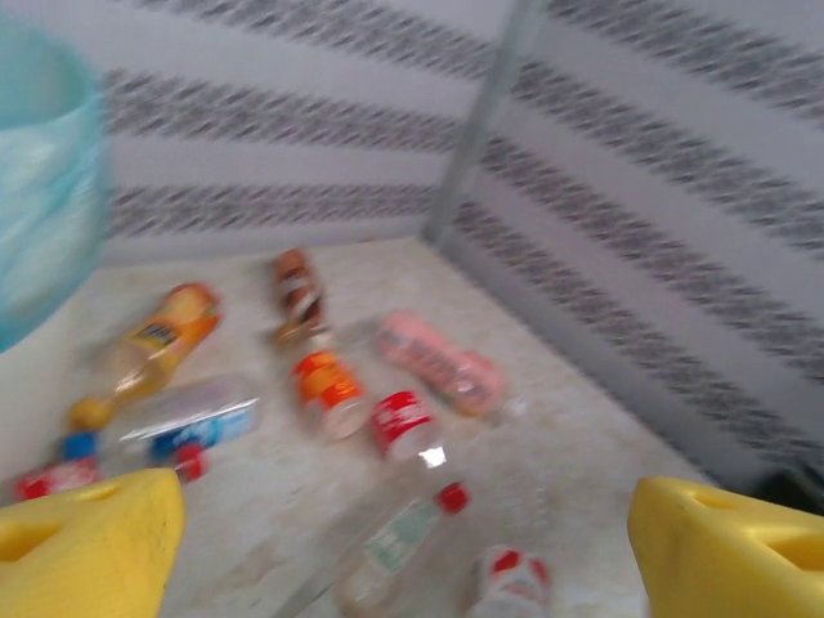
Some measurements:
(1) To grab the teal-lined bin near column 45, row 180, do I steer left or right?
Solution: left
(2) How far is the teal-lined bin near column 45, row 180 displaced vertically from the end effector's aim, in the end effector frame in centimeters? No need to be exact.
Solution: up by 2 cm
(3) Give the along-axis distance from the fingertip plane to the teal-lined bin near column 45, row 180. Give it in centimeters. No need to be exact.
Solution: roughly 18 cm
